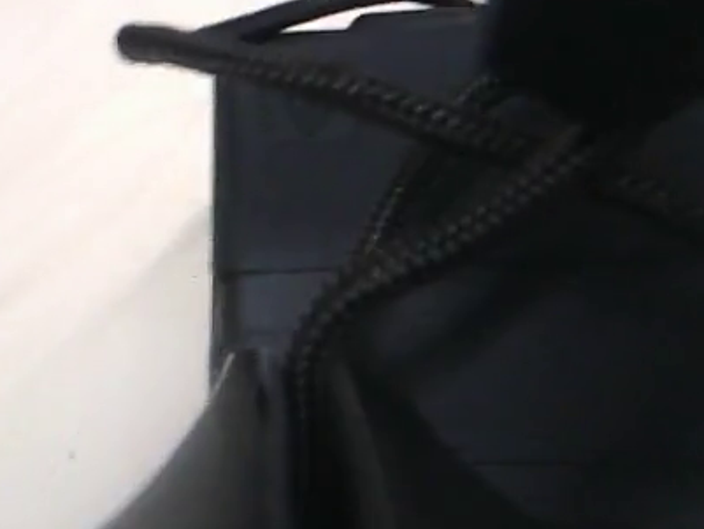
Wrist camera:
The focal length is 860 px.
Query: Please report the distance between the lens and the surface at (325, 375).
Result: The surface at (325, 375) sits about 106 mm away.
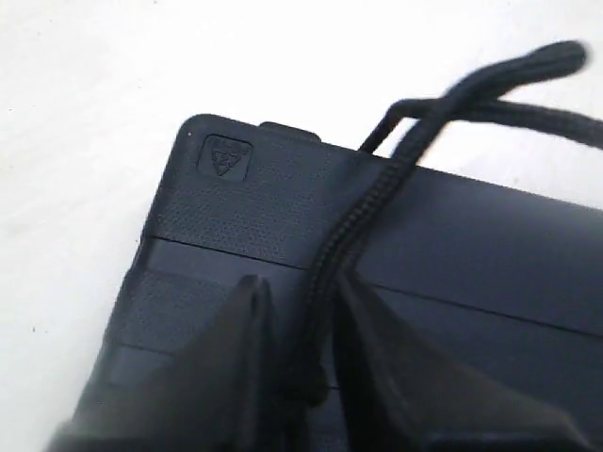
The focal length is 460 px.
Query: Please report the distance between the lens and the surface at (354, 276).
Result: The surface at (354, 276) sits about 114 mm away.
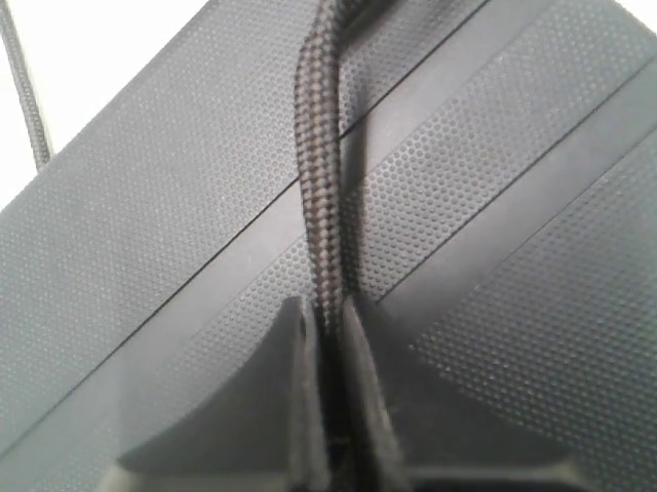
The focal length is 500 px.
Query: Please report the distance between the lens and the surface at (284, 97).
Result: The surface at (284, 97) sits about 132 mm away.
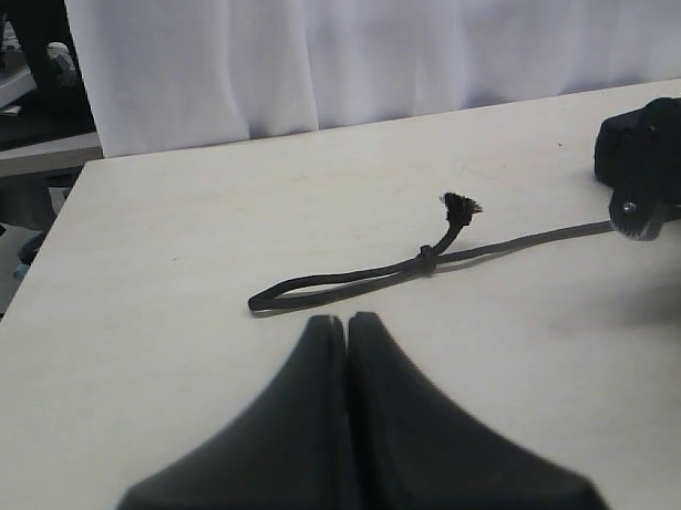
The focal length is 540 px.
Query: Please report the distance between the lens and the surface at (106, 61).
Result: The surface at (106, 61) sits about 582 mm away.
